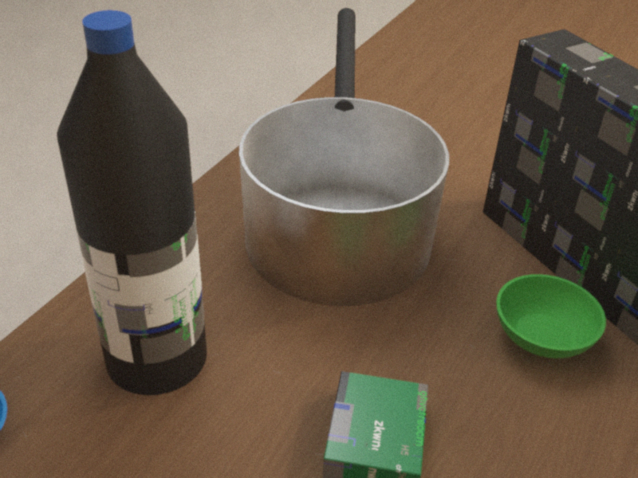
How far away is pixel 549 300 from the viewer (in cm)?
73.1

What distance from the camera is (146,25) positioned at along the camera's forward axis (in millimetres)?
2762

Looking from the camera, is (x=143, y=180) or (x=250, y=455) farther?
(x=250, y=455)

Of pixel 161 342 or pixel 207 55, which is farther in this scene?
pixel 207 55

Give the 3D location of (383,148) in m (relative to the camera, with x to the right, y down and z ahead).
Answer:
(0.070, -0.098, 0.832)

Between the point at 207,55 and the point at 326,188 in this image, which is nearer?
the point at 326,188

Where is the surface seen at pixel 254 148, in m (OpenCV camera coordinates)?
(-0.066, -0.092, 0.778)

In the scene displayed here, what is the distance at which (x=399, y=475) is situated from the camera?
566 millimetres

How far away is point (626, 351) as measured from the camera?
0.700m

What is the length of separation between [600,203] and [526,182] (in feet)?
0.314

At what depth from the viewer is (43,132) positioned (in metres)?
2.191

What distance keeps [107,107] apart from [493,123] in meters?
0.637

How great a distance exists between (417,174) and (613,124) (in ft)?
0.713

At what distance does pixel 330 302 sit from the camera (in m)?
0.731

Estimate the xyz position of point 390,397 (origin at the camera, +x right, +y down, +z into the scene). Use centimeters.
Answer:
(5.7, 12.7, 61.5)

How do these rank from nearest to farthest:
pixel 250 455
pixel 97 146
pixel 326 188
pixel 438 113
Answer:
pixel 97 146
pixel 250 455
pixel 326 188
pixel 438 113

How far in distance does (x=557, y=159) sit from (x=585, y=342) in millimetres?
173

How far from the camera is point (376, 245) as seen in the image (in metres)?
0.688

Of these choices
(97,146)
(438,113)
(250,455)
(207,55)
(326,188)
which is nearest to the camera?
(97,146)

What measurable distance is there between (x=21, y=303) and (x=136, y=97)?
1.301m

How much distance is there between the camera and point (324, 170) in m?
0.863

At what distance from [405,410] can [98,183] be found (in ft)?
0.956

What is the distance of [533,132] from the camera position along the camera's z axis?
2.441 ft
